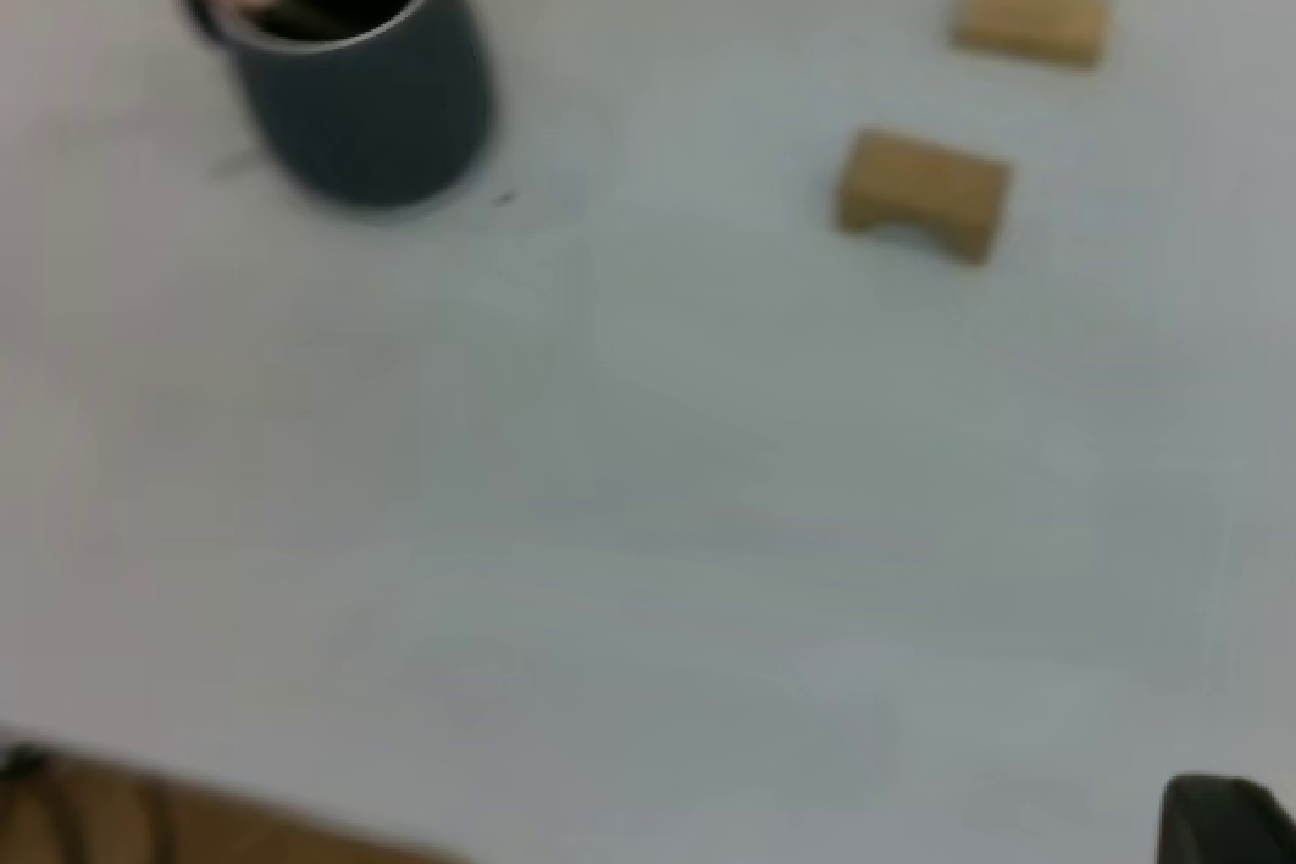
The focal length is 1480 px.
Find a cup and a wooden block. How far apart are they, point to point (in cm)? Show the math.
Cup: pixel (372, 108), depth ≈ 50.5 cm
Wooden block: pixel (896, 181), depth ≈ 54.5 cm
Offset in the image plane ≈ 18.2 cm
Depth offset = 54.5 − 50.5 = 4.0 cm
Straight-line distance = √(offset in the image plane² + depth offset²) = √(18.2² + 4.0²) = 18.6 cm
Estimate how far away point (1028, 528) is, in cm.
50.8
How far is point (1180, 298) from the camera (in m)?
0.548
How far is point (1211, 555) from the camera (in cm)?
50.5
